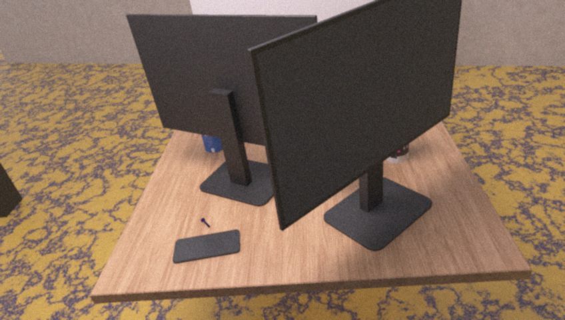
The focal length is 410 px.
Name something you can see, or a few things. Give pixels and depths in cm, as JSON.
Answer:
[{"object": "monitor", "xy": [354, 111], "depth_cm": 76.1}, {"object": "phone", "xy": [206, 246], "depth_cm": 92.7}]

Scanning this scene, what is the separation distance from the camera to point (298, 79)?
25.15 inches

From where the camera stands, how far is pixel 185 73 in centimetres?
101.3

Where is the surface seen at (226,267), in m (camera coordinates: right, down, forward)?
(-0.120, 0.232, 0.876)

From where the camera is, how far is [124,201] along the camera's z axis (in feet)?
7.38

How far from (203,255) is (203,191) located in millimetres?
243

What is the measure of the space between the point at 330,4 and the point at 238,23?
1.07 meters

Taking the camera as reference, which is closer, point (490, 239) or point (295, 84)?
point (295, 84)

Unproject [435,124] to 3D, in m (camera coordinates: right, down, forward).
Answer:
(0.370, -0.086, 0.985)

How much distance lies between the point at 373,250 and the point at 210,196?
462 mm

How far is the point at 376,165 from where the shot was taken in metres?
0.88

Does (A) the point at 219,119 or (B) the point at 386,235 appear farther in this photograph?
(A) the point at 219,119

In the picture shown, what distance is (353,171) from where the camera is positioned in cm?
82.8

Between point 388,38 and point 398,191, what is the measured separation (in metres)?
0.40

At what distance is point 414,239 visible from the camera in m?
0.87

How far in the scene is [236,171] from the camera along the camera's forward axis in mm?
1080

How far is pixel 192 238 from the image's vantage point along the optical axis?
3.133 ft
